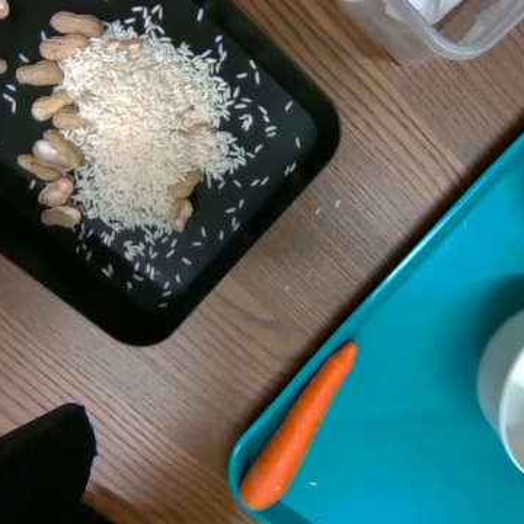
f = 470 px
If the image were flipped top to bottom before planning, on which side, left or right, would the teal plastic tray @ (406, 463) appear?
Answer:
Right
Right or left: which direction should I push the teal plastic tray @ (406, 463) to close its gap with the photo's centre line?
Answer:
Left
